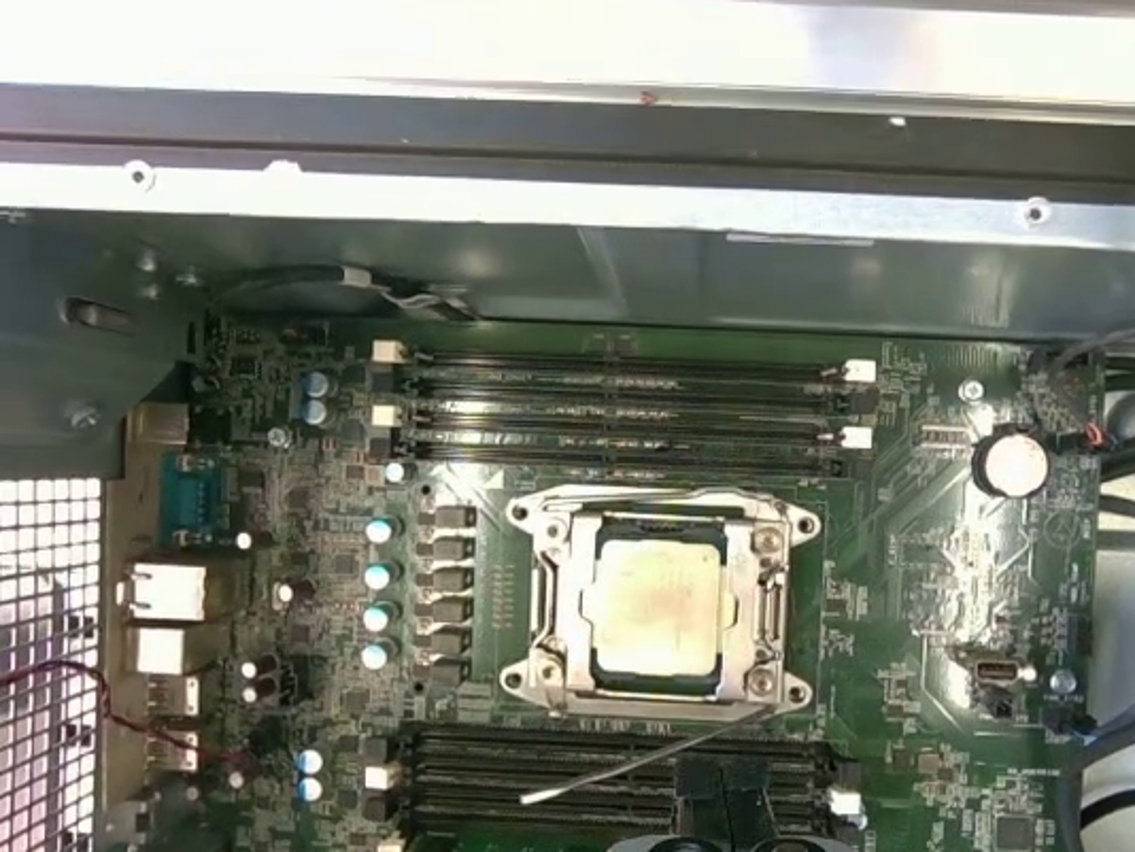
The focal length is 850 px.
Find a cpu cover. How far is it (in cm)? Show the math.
Location: (776, 525)
Endpoints: (533, 599), (786, 608)
Size in pixels = √((786 − 533)² + (608 − 599)²) = 253 px
Actual size ≈ 8.2 cm
Distance from the camera = focal length × actual size ÷ size in pixels = 850 × 8.2 ÷ 253 = 27.5 cm
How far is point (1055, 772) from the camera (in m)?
0.28
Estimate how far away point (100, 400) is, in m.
0.22
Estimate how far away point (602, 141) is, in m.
0.13
